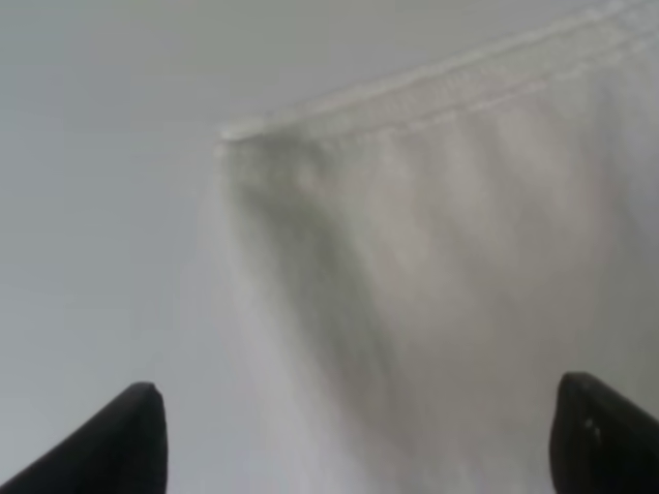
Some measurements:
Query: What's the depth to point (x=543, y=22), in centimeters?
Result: 24.7 centimeters
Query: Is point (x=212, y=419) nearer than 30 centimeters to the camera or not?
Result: Yes
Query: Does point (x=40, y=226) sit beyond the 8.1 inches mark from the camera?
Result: Yes
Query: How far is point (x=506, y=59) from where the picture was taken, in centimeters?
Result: 24.0 centimeters
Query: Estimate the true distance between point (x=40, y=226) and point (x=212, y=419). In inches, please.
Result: 4.2 inches
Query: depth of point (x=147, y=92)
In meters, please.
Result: 0.266 meters
